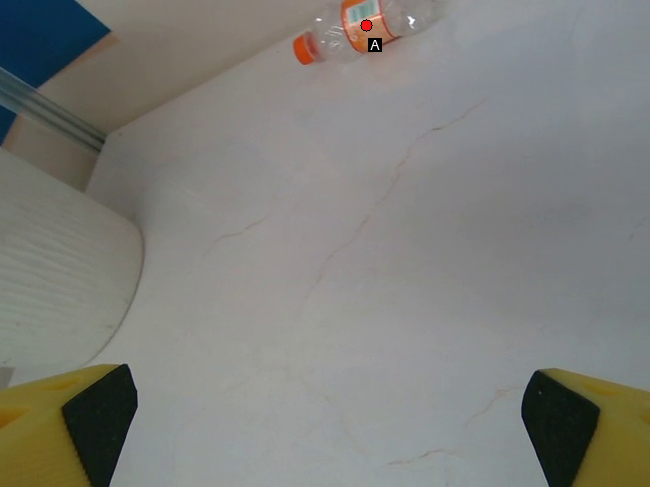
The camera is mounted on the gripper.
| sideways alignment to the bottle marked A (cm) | right 4 |
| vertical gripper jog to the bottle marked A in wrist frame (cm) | up 9 |
